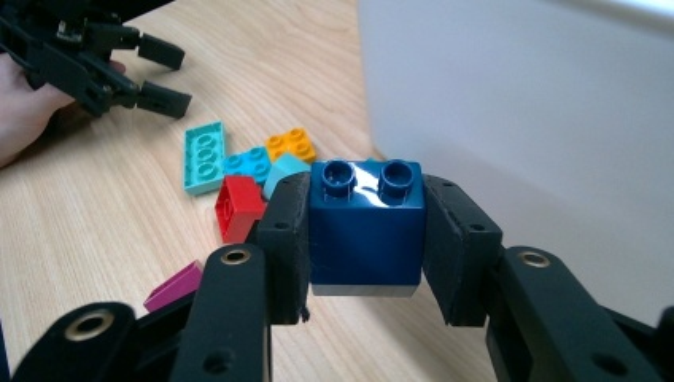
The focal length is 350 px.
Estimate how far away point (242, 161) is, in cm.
24.5
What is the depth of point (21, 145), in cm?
28.4
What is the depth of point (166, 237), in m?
0.237
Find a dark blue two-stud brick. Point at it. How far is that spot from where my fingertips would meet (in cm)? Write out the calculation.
Where the fingertips would meet: at (363, 211), depth ~ 11.2 cm
Dark blue two-stud brick: at (364, 218), depth ~ 9.5 cm
Forward = object depth - fingertip depth = 9.5 - 11.2 = -1.7 cm
Right of the fingertips ~ -0.1 cm
Down from the fingertips ~ 0.1 cm
Total distance = sqrt(forward**2 + right**2 + down**2) = sqrt((-1.7)**2 + (-0.1)**2 + 0.1**2) = 1.7 cm
